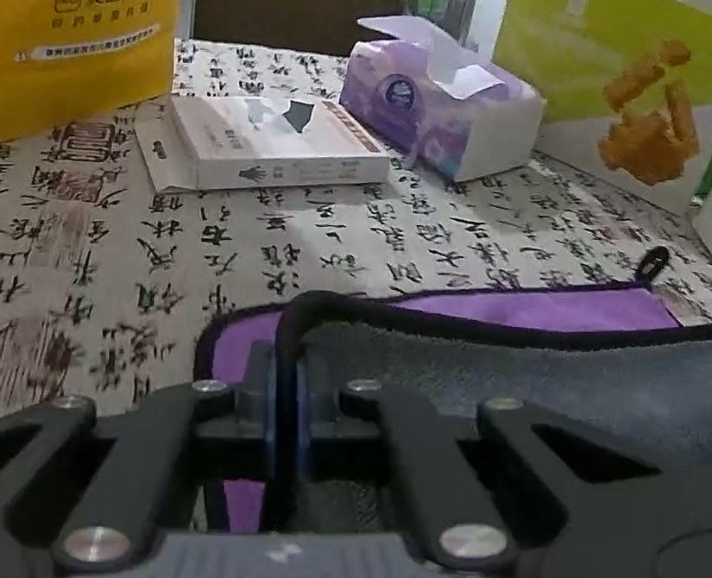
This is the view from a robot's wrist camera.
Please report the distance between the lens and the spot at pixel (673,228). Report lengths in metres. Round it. Roughly 0.48m
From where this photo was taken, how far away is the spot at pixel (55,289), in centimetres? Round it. Roughly 28cm
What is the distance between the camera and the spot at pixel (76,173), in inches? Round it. Roughly 14in
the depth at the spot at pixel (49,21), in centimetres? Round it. Roughly 33cm
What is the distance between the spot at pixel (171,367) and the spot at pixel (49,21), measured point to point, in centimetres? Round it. Roughly 22cm
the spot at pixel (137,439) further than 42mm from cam Yes
